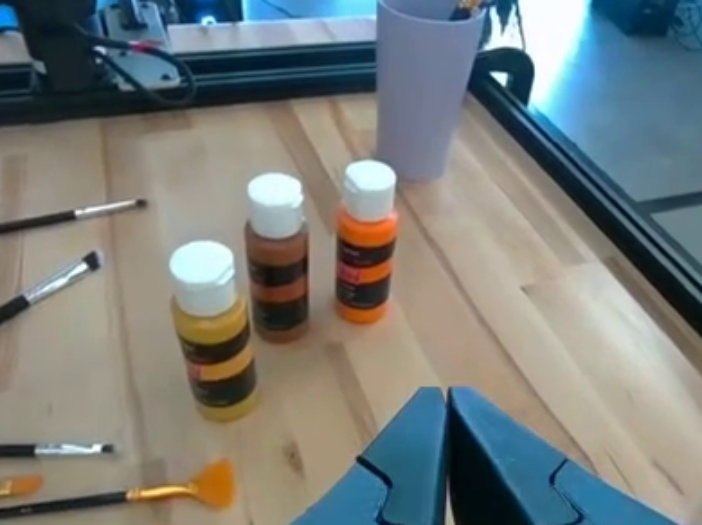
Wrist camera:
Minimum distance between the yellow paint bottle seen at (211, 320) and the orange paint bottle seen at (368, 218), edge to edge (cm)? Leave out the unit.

7.3

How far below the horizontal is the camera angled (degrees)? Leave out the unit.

42

